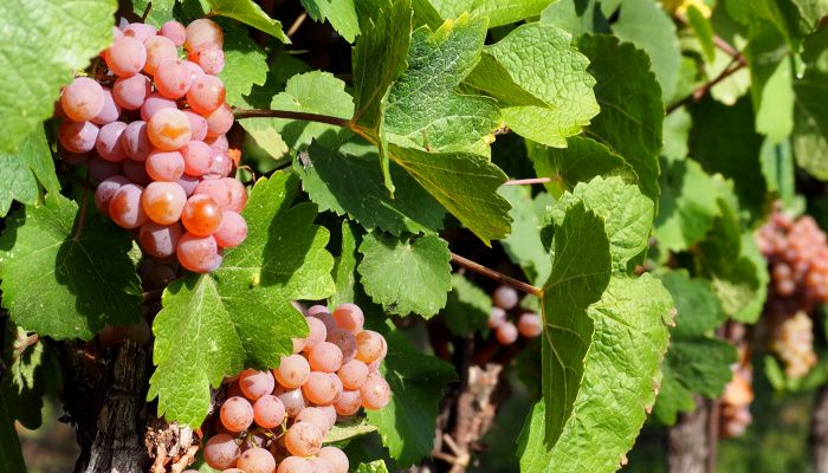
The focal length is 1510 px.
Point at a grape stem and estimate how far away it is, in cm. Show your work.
Location: (496, 276)
Endpoints: (452, 257), (542, 295)
Span in the image = √((542 − 452)² + (295 − 257)²) = 98 px
Actual span ≈ 4.9 cm
Distance from the camera = focal length × actual span ÷ span in the image = 1510 × 4.9 ÷ 98 = 75.5 cm
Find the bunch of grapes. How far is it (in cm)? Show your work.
Location: (160, 142)
Endpoints: (129, 24), (193, 270)
Span in the image = √((193 − 129)² + (270 − 24)²) = 254 px
Actual span ≈ 9.9 cm
Distance from the camera = focal length × actual span ÷ span in the image = 1510 × 9.9 ÷ 254 = 58.9 cm
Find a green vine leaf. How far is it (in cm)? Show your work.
Location: (240, 303)
Endpoints: (160, 414), (311, 203)
Span in the image = √((311 − 160)² + (414 − 203)²) = 259 px
Actual span ≈ 10.5 cm
Distance from the camera = focal length × actual span ÷ span in the image = 1510 × 10.5 ÷ 259 = 61.2 cm
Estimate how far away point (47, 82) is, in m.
0.528
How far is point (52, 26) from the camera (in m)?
0.530
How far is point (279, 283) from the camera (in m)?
0.620
